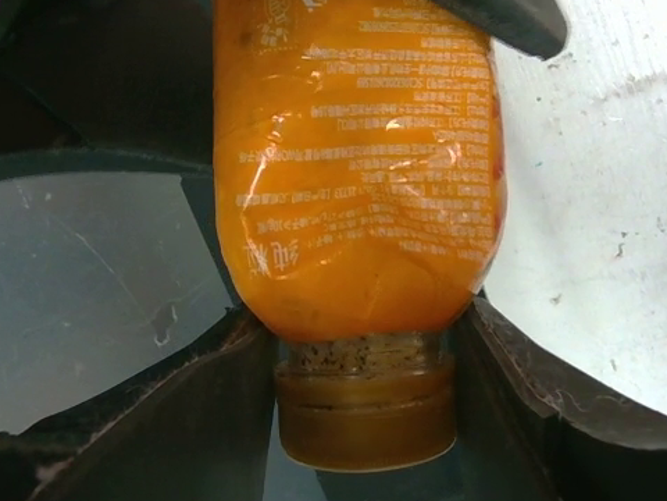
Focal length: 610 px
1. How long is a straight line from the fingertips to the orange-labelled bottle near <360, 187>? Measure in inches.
1.9 inches
